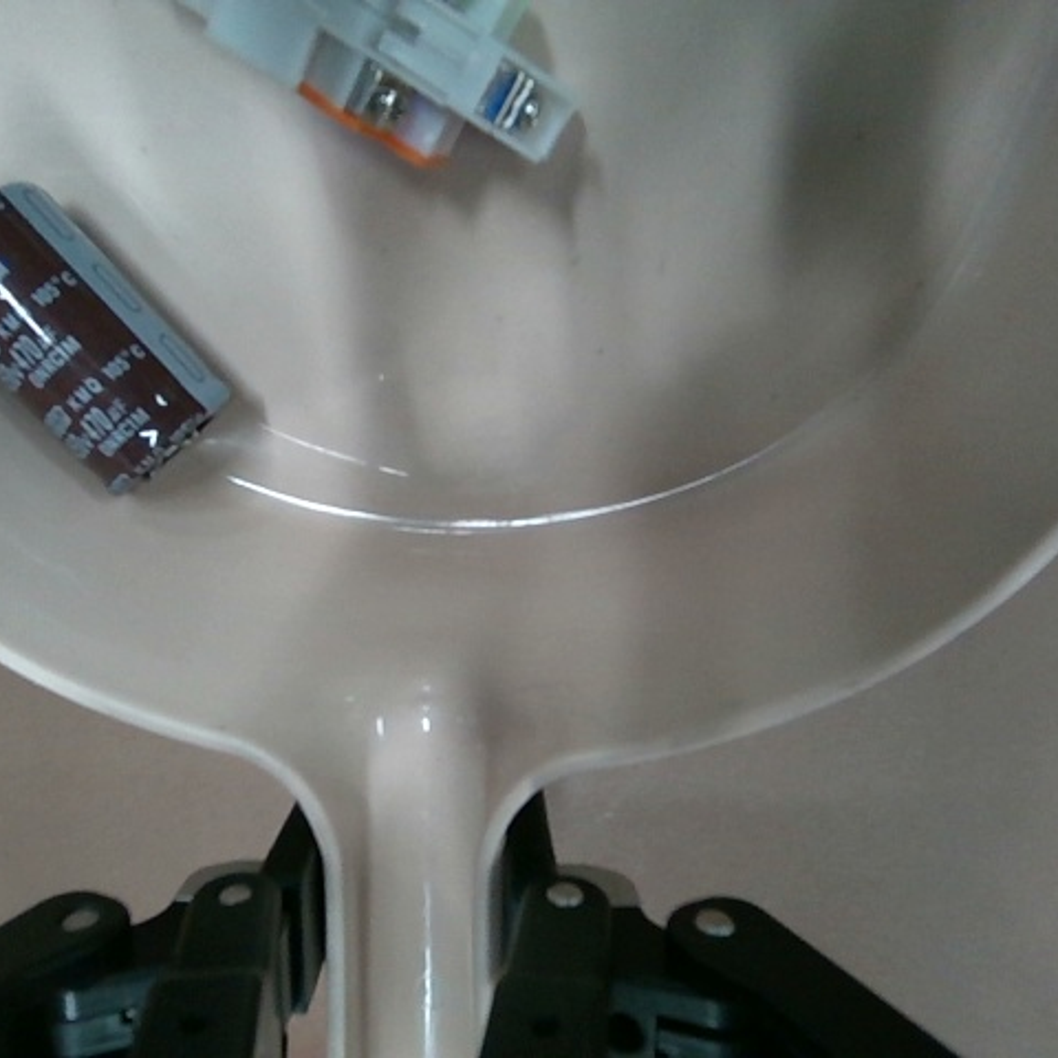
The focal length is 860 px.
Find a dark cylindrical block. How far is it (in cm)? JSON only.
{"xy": [65, 336], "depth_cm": 14.9}
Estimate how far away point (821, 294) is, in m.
0.157
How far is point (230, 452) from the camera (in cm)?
17.3
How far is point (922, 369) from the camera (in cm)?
15.2
